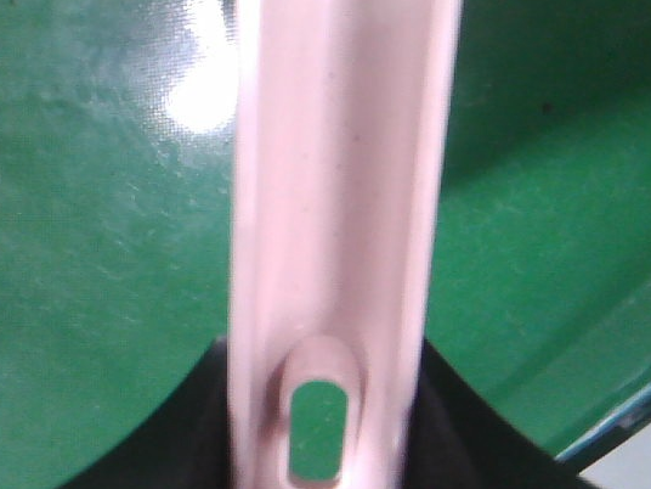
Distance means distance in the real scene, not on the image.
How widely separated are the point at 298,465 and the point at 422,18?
0.181 meters

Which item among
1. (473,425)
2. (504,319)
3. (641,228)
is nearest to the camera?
(473,425)

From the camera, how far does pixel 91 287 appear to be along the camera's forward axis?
0.210 meters

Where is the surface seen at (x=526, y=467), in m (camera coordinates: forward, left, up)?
(0.074, -0.024, -0.027)

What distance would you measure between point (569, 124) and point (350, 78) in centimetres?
7.9

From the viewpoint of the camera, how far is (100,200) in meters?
0.188

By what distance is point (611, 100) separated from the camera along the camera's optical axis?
156 millimetres

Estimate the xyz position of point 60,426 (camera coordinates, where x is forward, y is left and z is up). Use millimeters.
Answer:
(255, 111, -76)

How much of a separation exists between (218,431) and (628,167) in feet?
0.443

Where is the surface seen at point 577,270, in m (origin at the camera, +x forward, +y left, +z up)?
(0.187, -0.077, -0.008)

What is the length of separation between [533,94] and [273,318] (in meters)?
0.095

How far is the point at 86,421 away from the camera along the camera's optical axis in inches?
9.91

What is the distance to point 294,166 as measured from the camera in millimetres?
111

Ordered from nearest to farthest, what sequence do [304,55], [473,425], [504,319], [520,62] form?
[473,425], [304,55], [520,62], [504,319]

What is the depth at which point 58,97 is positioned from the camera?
0.554 ft

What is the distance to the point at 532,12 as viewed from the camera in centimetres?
14.5

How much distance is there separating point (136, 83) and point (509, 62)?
0.099m

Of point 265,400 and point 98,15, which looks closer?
point 265,400

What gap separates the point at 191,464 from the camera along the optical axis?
0.074 meters

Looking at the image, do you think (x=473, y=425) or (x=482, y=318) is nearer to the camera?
(x=473, y=425)

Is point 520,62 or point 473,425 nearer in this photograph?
point 473,425

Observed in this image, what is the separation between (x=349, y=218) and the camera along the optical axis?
113 millimetres
